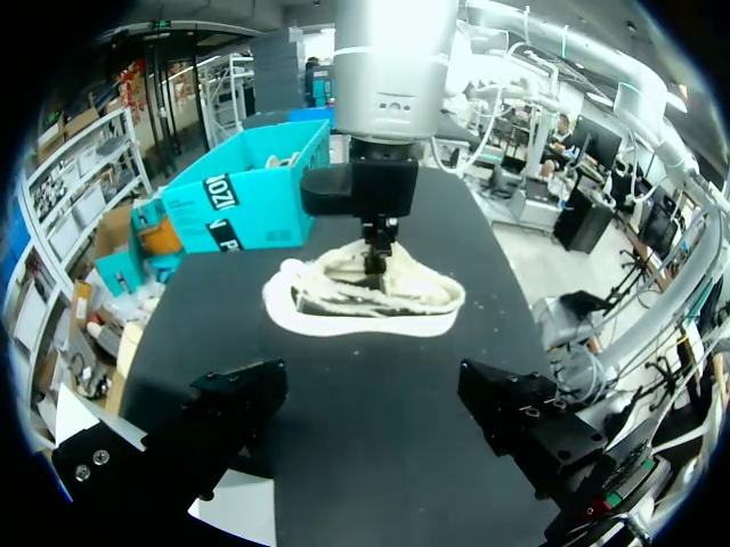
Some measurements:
For this image, determine the depth of the surface at (x=307, y=388). Round it. Don't use digits.

twenty-six centimetres

For this image, determine the depth of the surface at (x=376, y=239). Round it. Don't use digits.

twenty-five centimetres

For this image, determine the depth of the surface at (x=569, y=270). Round it. Don't use digits.

one hundred forty-seven centimetres

